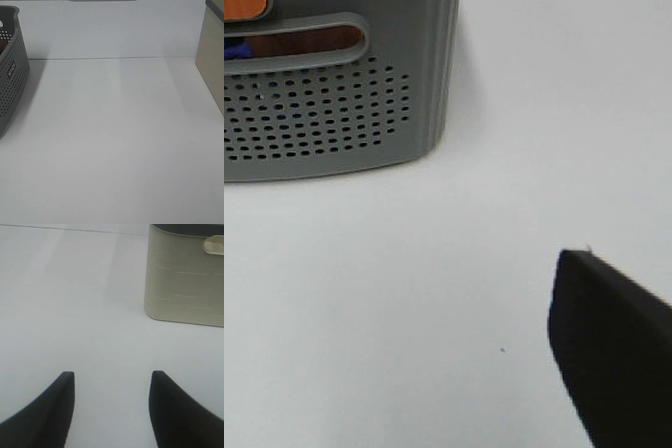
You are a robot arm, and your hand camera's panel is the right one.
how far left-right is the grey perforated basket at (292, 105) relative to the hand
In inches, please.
1.6 in to the left, more or less.
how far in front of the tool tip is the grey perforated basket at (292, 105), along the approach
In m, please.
Approximately 0.263 m.
